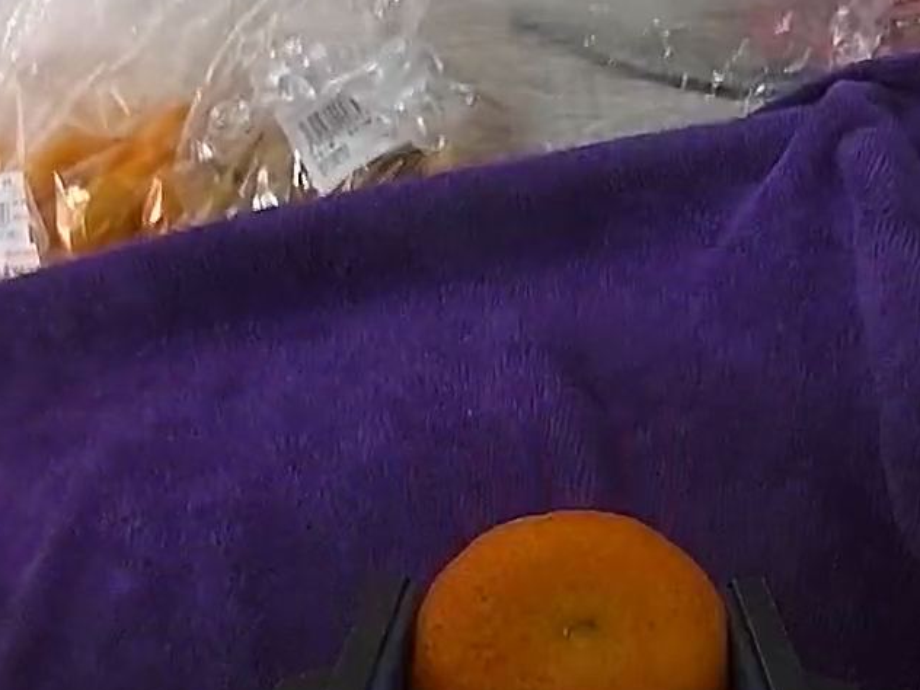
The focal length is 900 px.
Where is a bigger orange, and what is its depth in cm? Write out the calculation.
Location: (571, 641)
Endpoints: (411, 668), (727, 668)
Span in the image = 727 - 411 = 316 px
Actual span ~ 3.7 cm
Depth = focal length * actual span / span in the image = 900 * 3.7 / 316 = 10.5 cm
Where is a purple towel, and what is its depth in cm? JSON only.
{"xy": [70, 510], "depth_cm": 20.1}
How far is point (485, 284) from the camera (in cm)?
22.0
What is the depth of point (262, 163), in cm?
25.9
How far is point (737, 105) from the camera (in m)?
0.242
